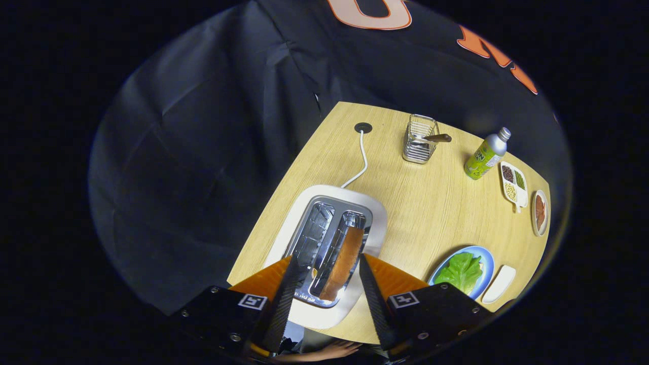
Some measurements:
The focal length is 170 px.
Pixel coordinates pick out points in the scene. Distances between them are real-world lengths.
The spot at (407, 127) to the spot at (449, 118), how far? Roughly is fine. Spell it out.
thirty-five centimetres
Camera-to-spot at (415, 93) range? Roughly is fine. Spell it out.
fifty centimetres
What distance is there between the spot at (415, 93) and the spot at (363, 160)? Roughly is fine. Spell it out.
forty-four centimetres
